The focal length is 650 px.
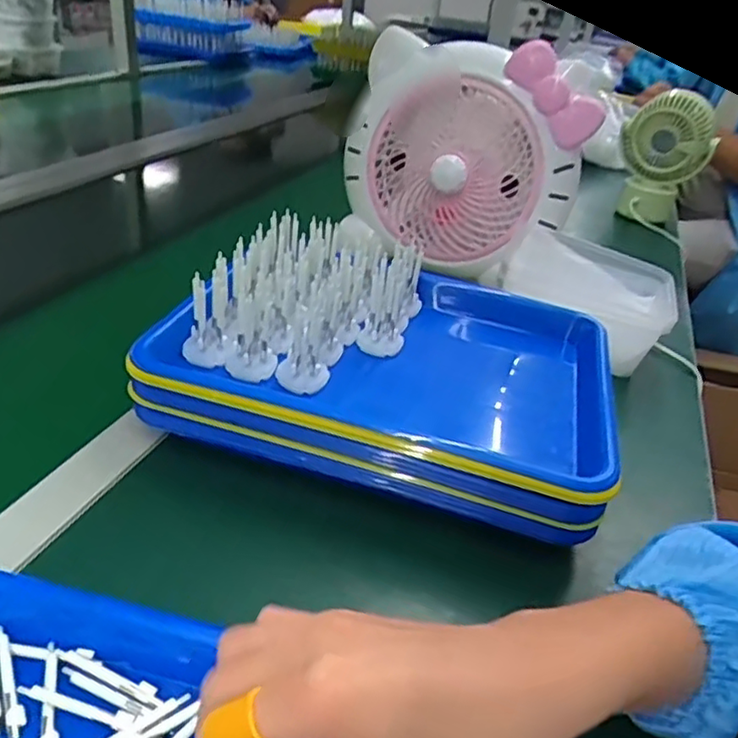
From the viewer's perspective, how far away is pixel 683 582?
30.5cm

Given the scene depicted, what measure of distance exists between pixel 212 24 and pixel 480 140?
1.031 m

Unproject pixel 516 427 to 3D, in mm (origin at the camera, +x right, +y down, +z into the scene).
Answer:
(104, 41, 457)

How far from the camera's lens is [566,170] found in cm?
60.9

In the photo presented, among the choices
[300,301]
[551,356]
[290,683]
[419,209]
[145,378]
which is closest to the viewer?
[290,683]

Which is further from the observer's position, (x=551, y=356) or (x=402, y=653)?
(x=551, y=356)

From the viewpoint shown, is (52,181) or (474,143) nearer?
(474,143)

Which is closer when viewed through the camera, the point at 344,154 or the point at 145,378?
the point at 145,378

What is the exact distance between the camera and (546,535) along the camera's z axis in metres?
0.404

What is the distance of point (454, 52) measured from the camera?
586 millimetres

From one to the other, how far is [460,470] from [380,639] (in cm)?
16.3

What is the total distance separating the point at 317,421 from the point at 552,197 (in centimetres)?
35.4

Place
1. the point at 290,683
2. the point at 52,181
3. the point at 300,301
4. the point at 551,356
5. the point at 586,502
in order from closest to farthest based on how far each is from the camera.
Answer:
1. the point at 290,683
2. the point at 586,502
3. the point at 300,301
4. the point at 551,356
5. the point at 52,181

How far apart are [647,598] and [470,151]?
48.9 centimetres

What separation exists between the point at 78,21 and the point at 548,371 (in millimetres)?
2639

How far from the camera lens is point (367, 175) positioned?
66.5 centimetres

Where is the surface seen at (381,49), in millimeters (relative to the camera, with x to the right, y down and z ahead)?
(12, -322, 656)

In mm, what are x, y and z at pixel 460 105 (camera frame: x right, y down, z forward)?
(88, -253, 625)

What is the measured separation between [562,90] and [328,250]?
24.5 cm

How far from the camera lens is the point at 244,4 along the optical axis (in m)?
1.567

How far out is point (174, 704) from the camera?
0.302m

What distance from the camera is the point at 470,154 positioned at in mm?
652

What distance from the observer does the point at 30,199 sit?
4.606 feet
